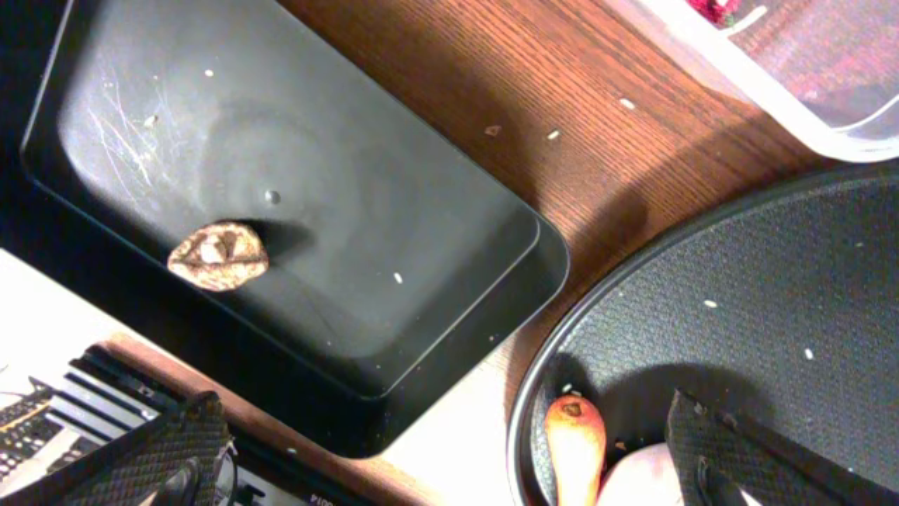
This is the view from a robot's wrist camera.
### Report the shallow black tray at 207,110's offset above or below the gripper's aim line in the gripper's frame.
37 mm up.

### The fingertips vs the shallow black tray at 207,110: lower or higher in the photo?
Lower.

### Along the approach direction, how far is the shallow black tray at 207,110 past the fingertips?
164 mm.

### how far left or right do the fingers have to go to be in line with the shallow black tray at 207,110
122 mm to the left.

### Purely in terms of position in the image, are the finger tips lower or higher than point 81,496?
Higher.

